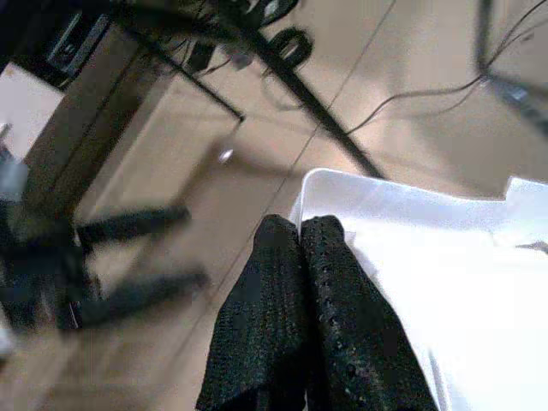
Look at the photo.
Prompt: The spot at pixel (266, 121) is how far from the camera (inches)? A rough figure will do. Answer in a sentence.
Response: The spot at pixel (266, 121) lies at roughly 41in from the camera.

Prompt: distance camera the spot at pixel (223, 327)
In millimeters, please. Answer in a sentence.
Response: The camera is separated from the spot at pixel (223, 327) by 60mm.

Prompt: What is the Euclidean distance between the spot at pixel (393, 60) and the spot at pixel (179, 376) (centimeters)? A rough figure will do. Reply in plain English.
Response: Straight-line distance, the spot at pixel (393, 60) to the spot at pixel (179, 376): 97cm.

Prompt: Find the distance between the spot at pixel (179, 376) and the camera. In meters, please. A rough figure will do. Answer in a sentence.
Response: The camera is separated from the spot at pixel (179, 376) by 0.90m.

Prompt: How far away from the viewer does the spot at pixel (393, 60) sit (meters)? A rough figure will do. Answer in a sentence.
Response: The distance between the lens and the spot at pixel (393, 60) is 0.86m.

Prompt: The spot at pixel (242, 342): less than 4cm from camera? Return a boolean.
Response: False

